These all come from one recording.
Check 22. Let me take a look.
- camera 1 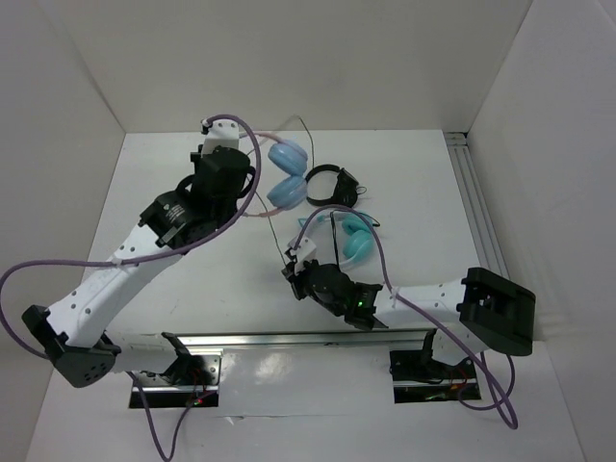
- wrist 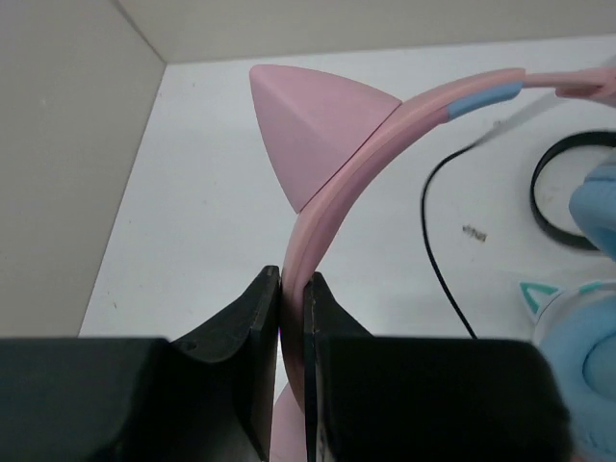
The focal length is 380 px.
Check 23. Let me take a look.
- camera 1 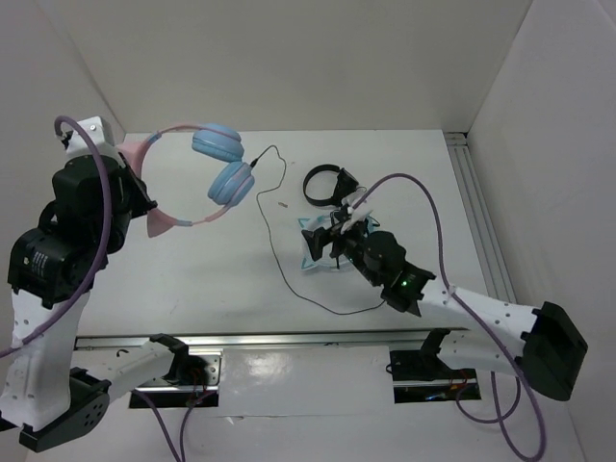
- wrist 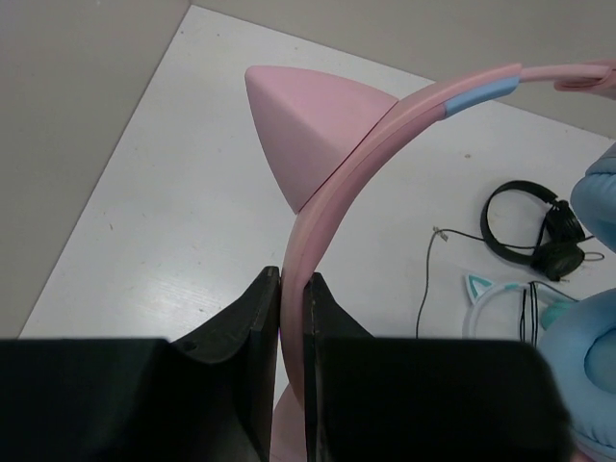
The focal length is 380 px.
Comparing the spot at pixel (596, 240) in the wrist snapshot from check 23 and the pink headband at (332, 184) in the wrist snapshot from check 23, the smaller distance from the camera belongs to the pink headband at (332, 184) in the wrist snapshot from check 23.
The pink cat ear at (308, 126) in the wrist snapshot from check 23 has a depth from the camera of 111 mm.
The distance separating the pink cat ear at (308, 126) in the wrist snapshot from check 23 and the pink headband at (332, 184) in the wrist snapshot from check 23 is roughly 18 mm.
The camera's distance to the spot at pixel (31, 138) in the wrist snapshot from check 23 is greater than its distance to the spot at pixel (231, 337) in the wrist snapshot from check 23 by 335 mm.
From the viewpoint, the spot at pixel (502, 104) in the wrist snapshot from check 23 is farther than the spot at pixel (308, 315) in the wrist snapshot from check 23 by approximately 631 mm.
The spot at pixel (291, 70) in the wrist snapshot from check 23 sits 119 mm from the camera.
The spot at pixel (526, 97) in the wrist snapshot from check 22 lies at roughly 522 mm from the camera.
